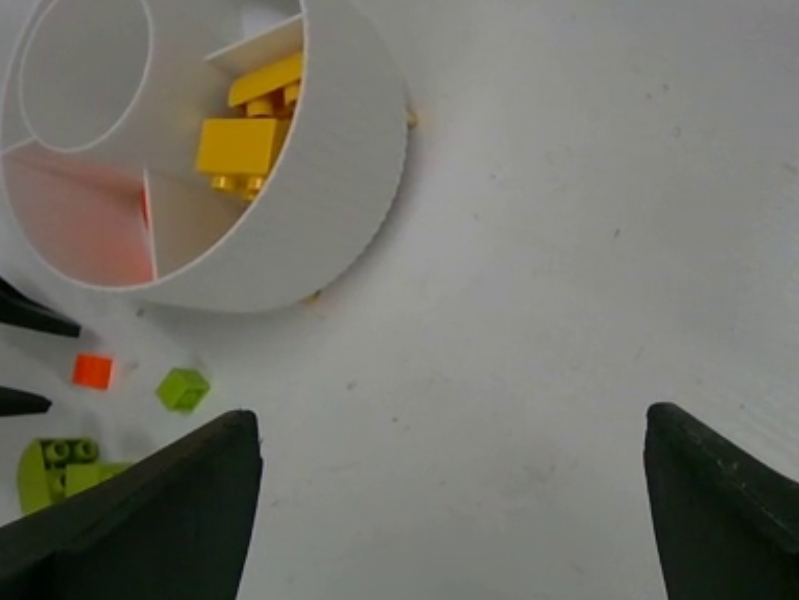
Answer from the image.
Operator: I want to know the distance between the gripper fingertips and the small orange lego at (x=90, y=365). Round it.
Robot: around 33cm
